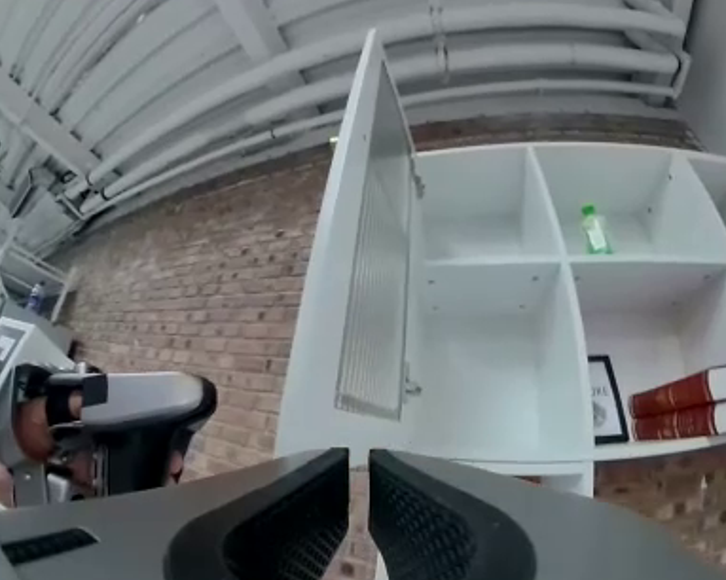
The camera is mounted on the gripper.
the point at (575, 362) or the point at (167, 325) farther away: the point at (167, 325)
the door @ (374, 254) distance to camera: 30.7 centimeters
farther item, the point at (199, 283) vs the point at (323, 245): the point at (199, 283)
